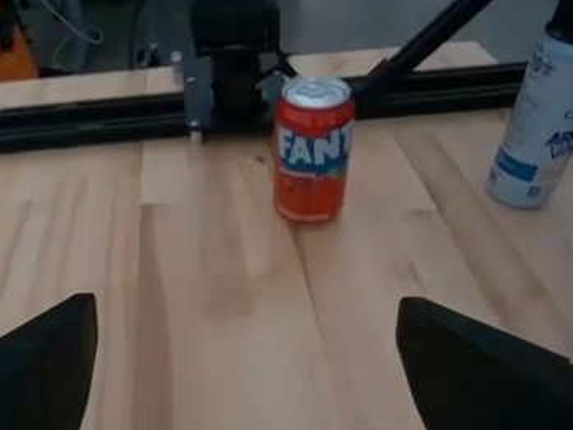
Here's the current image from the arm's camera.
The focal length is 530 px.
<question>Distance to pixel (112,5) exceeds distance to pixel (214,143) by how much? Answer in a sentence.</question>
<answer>My estimate is 2.777 m.</answer>
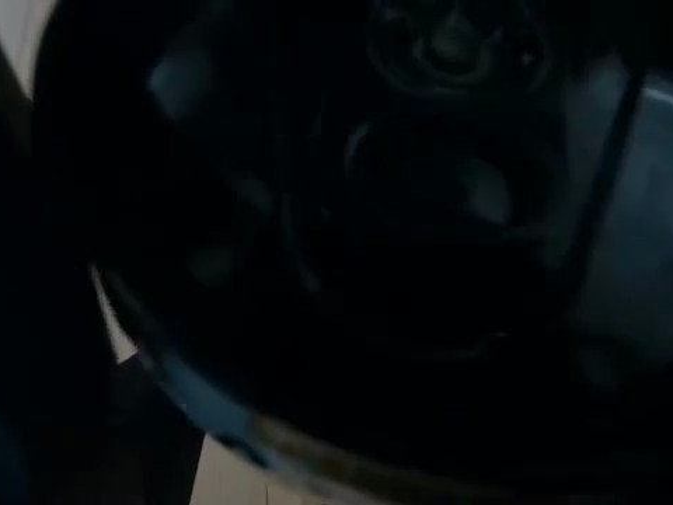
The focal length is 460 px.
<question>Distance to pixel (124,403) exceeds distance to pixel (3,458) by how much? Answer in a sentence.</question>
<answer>My estimate is 0.025 m.</answer>
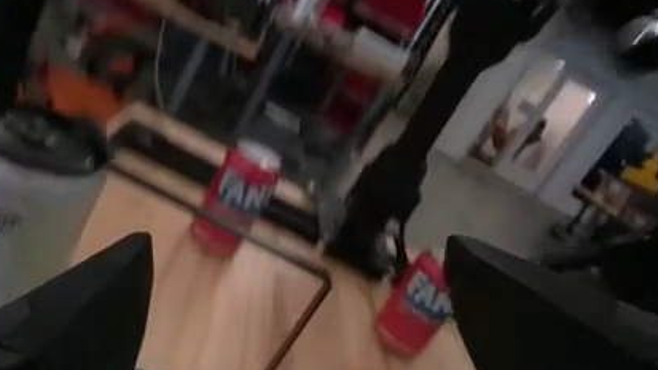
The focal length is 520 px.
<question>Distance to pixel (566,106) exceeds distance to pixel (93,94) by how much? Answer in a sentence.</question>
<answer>My estimate is 3.107 m.</answer>
